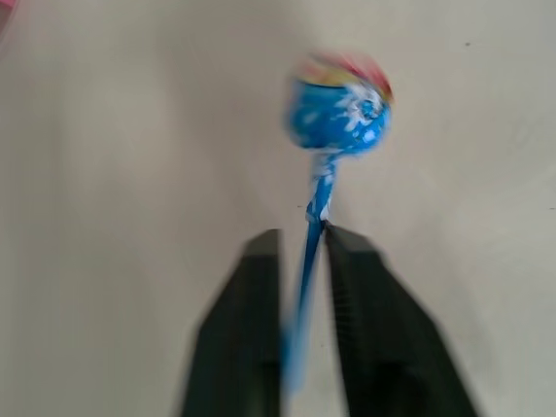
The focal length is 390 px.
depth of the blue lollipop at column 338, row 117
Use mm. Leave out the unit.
99
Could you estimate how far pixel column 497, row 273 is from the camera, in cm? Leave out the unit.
11.1
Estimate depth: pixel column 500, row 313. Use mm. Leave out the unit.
108
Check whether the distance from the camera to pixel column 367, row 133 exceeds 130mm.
no
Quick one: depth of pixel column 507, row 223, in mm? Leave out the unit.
114
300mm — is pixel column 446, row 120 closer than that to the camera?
yes
